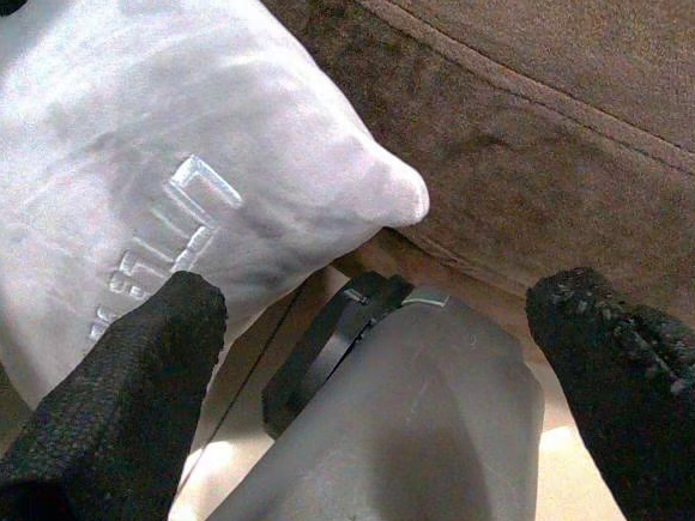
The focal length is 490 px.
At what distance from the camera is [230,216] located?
0.186m

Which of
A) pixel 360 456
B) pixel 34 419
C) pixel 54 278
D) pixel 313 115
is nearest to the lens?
pixel 34 419

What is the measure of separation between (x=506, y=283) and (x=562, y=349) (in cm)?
20.2

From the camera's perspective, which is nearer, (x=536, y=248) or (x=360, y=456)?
(x=360, y=456)

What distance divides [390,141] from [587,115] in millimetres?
88

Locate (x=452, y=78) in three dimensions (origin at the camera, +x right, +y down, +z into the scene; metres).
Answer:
(0.041, -0.072, 0.192)

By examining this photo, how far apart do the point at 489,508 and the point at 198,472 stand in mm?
402

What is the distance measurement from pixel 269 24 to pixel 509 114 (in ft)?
0.315

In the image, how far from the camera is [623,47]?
0.160 meters

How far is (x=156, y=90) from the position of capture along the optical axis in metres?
0.175

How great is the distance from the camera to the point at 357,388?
141 mm

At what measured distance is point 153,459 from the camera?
69mm

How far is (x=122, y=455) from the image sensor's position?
0.204 feet

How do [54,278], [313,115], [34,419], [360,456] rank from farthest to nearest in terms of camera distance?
[54,278] > [313,115] > [360,456] > [34,419]

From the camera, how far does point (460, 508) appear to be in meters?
0.123

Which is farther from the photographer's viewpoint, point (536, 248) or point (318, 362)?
point (536, 248)

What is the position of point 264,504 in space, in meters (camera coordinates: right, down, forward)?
(-0.019, 0.056, 0.109)

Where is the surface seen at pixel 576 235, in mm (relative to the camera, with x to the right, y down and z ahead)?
(104, -11, 221)

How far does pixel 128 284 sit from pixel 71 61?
3.53 inches

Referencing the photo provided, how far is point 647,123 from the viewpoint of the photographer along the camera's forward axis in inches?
6.69

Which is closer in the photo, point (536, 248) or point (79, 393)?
point (79, 393)

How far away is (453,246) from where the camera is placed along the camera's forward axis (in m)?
0.280

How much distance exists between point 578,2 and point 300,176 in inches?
4.28
